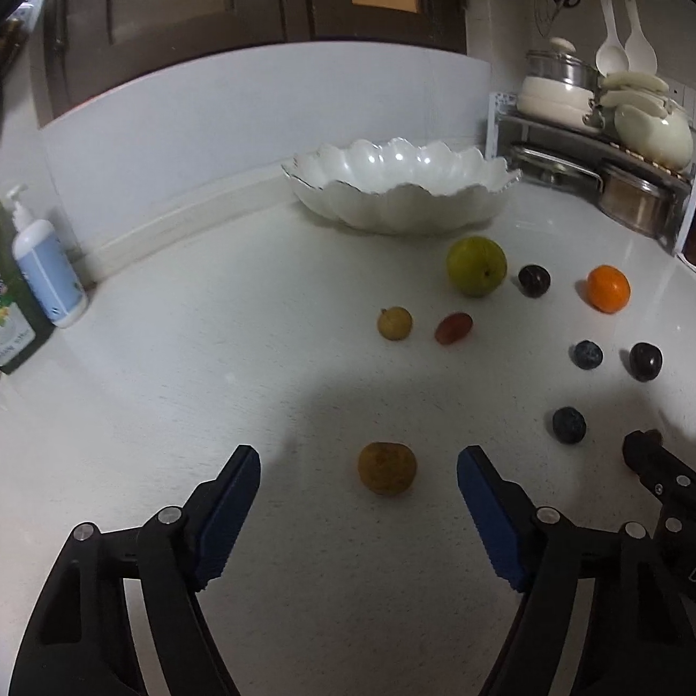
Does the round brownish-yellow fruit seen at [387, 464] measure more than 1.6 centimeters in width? Yep
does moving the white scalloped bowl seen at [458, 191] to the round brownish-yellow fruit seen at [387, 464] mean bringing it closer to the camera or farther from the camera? Closer
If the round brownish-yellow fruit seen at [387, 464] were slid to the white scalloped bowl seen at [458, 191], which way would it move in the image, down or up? Up
